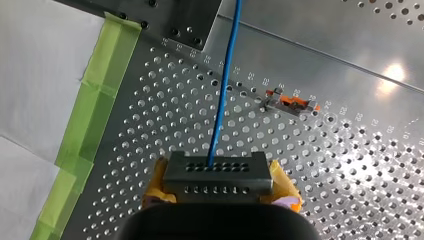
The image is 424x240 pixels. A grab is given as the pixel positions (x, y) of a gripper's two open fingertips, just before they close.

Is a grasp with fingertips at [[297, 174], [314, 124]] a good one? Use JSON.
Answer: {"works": false, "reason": "misses"}

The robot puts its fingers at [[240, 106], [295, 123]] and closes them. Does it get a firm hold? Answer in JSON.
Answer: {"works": false, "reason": "slips"}

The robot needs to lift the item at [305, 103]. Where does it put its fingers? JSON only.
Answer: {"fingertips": [[282, 118], [294, 83]]}

